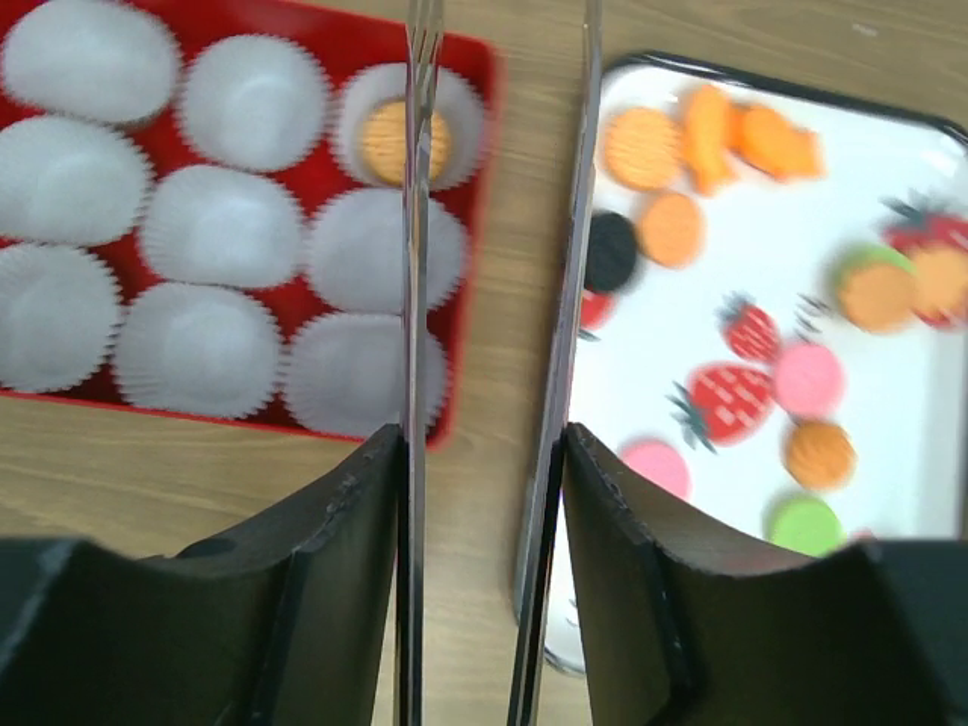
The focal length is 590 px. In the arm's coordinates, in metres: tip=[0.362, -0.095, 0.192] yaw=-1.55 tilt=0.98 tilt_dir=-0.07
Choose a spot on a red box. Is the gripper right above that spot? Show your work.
Red box: at (480, 177)
Going straight down, the gripper lands at: (449, 430)
Error right in the image ~ 0.017 m
Error up in the image ~ 0.132 m
Image right, in the arm's axes = (cos(yaw), sin(yaw)) = (cos(-1.55), sin(-1.55)) = (0.021, -1.000)
Image up, in the arm's axes = (-sin(yaw), cos(yaw)) = (1.000, 0.021)
Move = error right * image right + error up * image up = 0.017 * (0.021, -1.000) + 0.132 * (1.000, 0.021) = (0.132, -0.014) m
Target = tip + move = (0.362, -0.095) + (0.132, -0.014) = (0.494, -0.109) m
Length of the move = sqrt(0.132**2 + (-0.014)**2) = 0.133 m
Lined up (within 0.02 m)? 0.133 >= 0.02, so no
